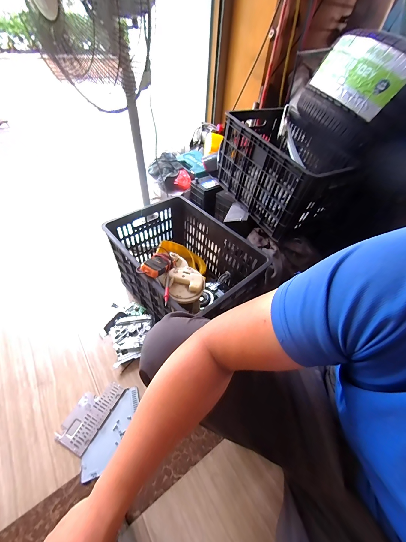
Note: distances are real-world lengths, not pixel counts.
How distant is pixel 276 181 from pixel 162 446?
78.4 cm

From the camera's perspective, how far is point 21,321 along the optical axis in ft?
2.824

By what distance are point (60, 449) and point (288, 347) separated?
695 millimetres

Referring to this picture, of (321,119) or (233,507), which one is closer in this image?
(233,507)

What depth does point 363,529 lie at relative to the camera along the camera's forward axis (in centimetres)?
29.2

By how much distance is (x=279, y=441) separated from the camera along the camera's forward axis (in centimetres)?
37.5

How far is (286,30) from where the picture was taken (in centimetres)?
110.7

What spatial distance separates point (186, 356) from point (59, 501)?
0.554 m

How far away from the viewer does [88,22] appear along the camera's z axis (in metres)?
0.600

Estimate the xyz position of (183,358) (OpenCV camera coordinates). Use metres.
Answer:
(-0.028, 0.125, 0.319)

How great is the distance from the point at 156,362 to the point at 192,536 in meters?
0.444

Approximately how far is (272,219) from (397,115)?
0.437 m

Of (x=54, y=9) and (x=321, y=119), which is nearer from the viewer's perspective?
(x=54, y=9)

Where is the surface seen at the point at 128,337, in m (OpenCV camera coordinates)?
(-0.254, 0.224, 0.757)

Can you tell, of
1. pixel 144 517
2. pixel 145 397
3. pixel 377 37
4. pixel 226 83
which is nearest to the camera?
pixel 145 397

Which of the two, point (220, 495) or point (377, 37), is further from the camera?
point (377, 37)

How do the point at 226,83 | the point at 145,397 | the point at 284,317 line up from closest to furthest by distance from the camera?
the point at 284,317, the point at 145,397, the point at 226,83

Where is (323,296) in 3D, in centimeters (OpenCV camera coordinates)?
(11.5, 2.4, 21.2)

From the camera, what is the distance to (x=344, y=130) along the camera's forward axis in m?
0.677

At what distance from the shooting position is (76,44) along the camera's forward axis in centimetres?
63.6

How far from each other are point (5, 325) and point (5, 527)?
1.942 ft

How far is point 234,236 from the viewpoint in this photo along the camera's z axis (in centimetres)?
78.2

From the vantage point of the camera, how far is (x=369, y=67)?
618 millimetres
